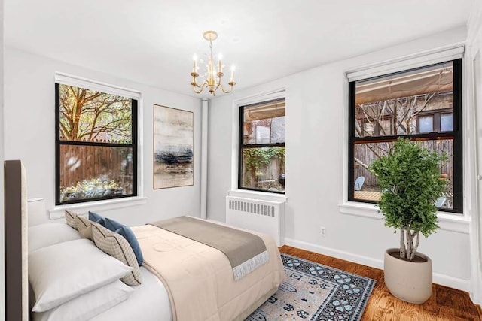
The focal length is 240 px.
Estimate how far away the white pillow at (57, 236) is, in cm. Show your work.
Edges: (28, 246), (78, 232)
Real span ≈ 37.4 cm
Span in pixels = √((78 − 28)² + (246 − 232)²) = 52 px
Distance from the camera = focal length × real span / span in pixels = 240 × 37.4 / 52 = 172.6 cm
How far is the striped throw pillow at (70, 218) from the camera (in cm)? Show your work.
Edges: (64, 209), (78, 230)
Real span ≈ 20.9 cm
Span in pixels = √((78 − 64)² + (230 − 209)²) = 25 px
Distance from the camera = focal length × real span / span in pixels = 240 × 20.9 / 25 = 200.6 cm
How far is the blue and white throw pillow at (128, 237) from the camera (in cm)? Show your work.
Edges: (104, 218), (143, 262)
Real span ≈ 39.2 cm
Span in pixels = √((143 − 104)² + (262 − 218)²) = 59 px
Distance from the camera = focal length × real span / span in pixels = 240 × 39.2 / 59 = 159.5 cm
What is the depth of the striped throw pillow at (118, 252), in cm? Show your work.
Edges: (93, 222), (139, 284)
Real span ≈ 45.1 cm
Span in pixels = √((139 − 93)² + (284 − 222)²) = 77 px
Distance from the camera = focal length × real span / span in pixels = 240 × 45.1 / 77 = 140.6 cm
